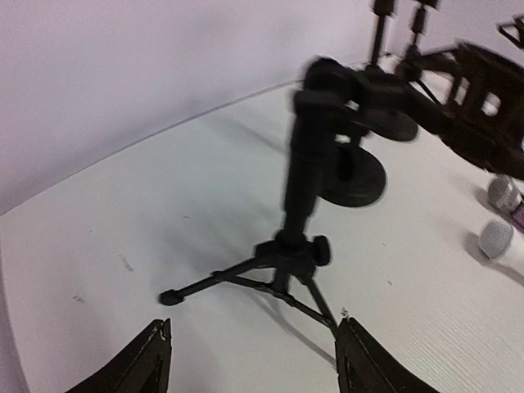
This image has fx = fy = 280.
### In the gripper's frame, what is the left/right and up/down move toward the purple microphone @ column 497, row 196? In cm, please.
35.3 centimetres right and 4.7 centimetres down

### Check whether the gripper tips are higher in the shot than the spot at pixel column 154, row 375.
yes

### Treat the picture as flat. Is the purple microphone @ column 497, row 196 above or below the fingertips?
above

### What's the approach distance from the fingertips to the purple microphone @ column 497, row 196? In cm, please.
20.6 centimetres

